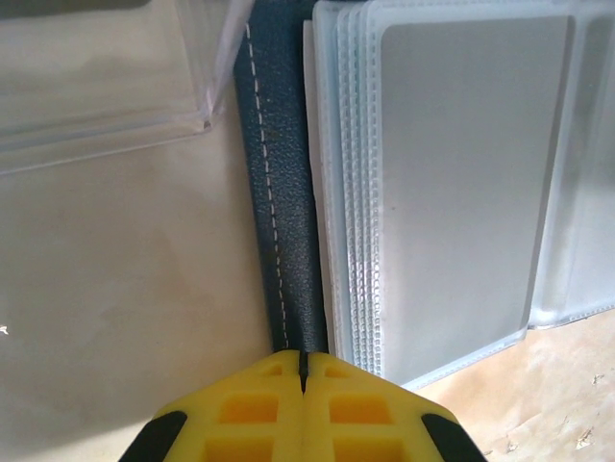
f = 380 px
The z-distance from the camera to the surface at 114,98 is 65 millimetres.
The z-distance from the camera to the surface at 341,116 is 71 millimetres.
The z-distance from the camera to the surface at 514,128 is 93 millimetres.
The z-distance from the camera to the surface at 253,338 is 93 millimetres.
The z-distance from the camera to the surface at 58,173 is 66 millimetres.
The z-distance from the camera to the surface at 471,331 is 108 millimetres.
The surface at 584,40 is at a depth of 94 millimetres.
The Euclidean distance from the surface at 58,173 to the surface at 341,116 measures 52 millimetres.
